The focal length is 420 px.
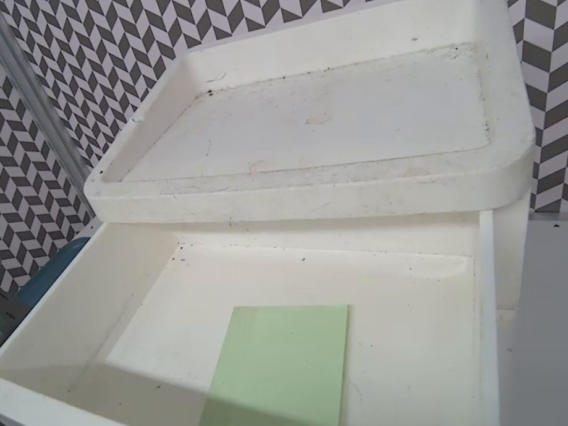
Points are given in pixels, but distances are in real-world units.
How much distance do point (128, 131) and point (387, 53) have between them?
21.0 cm

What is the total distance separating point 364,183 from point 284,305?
0.100 metres

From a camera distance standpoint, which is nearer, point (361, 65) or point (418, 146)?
point (418, 146)

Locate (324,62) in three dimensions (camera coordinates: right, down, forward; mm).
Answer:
(31, -117, 355)

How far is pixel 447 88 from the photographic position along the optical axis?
274 millimetres

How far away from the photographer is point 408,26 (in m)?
0.325

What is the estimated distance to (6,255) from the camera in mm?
685

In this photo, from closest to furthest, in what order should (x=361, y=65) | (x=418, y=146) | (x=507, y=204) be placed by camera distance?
(x=507, y=204) → (x=418, y=146) → (x=361, y=65)

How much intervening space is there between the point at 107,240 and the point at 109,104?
1.518 ft

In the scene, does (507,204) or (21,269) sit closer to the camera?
(507,204)

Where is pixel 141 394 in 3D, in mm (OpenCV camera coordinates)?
(-87, 103, 241)

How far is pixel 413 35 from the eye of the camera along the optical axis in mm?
327

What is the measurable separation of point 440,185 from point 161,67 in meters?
0.509

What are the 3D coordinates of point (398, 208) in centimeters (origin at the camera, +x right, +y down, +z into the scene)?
(5.2, -0.2, 20.9)

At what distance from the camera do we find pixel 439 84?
27.8cm

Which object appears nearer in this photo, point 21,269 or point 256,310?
point 256,310

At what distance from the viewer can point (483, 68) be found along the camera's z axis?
25.9 centimetres

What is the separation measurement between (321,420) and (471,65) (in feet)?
0.739

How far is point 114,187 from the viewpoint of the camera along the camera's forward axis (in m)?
0.256

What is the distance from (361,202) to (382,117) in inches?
2.94

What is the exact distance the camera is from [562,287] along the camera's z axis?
46.2 cm

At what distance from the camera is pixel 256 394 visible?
0.227 metres

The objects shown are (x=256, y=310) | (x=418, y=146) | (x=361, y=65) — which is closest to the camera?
(x=418, y=146)
